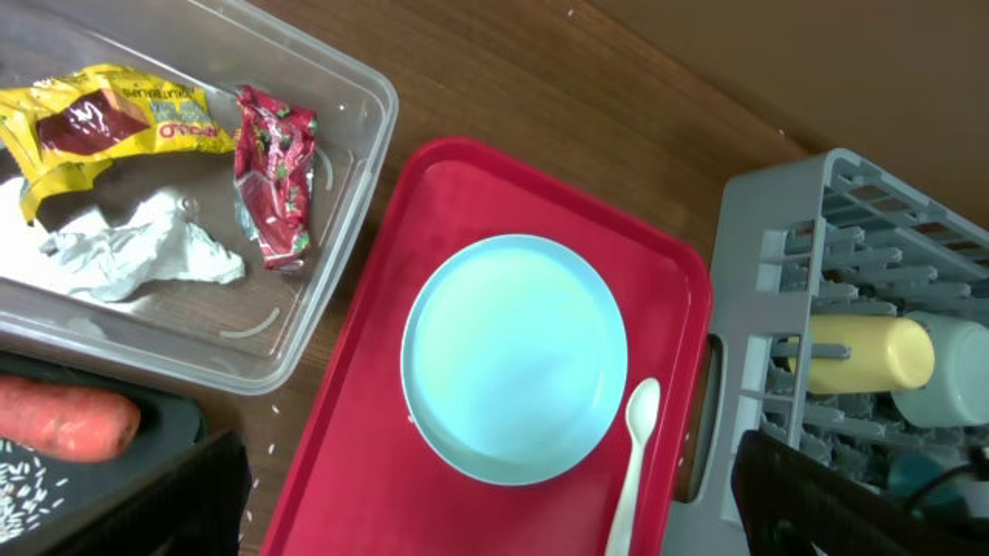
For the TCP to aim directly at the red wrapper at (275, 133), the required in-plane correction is 14.4 centimeters to the left and 1.4 centimeters up.
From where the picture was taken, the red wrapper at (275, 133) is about 32.9 centimeters away.
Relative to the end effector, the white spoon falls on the right.
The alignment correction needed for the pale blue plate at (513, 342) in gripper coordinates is 1.5 centimeters to the right and 14.5 centimeters down.
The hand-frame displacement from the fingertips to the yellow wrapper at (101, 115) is 21.3 centimeters to the left, 3.4 centimeters up and 20.9 centimeters forward.
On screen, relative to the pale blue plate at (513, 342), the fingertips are lower.
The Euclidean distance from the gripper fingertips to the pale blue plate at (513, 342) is 29.9 centimeters.
